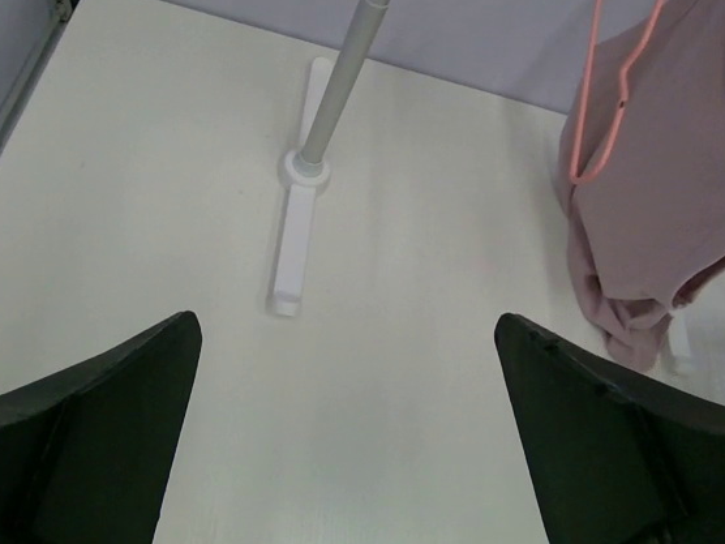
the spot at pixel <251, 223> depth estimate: 57.0 cm
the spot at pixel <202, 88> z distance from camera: 63.1 cm
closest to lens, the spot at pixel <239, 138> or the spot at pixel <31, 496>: The spot at pixel <31, 496>
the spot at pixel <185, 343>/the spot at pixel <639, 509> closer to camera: The spot at pixel <639, 509>
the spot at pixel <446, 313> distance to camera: 59.3 cm
